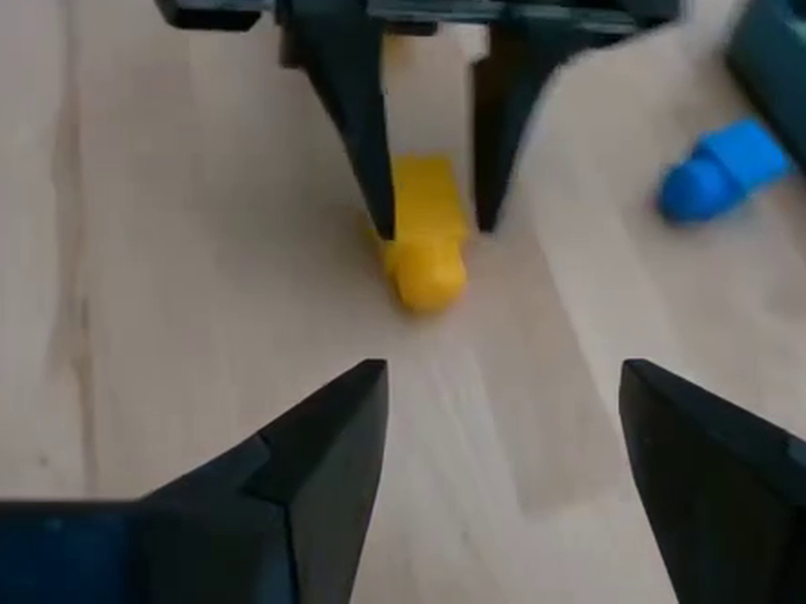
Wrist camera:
In the real world, the longest dimension of the yellow block seen at (x=421, y=255) is about 6 cm.
The estimated width of the blue block seen at (x=737, y=161) is 4 cm.
In real life, the blue block seen at (x=737, y=161) is about 6 cm long.
